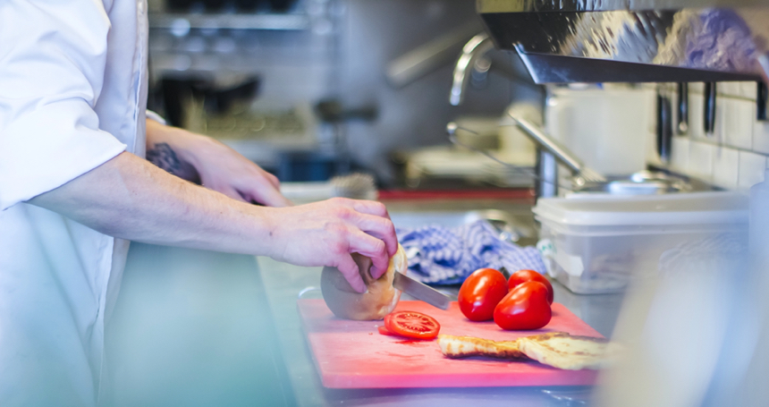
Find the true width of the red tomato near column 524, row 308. Around 0.06 metres, I'd say.
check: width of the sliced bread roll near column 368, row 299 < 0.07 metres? No.
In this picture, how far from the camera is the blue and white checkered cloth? 1.75 metres from the camera.
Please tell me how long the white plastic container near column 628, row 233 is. Somewhere around 0.31 metres.
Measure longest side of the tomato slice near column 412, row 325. Roughly 0.07 metres.
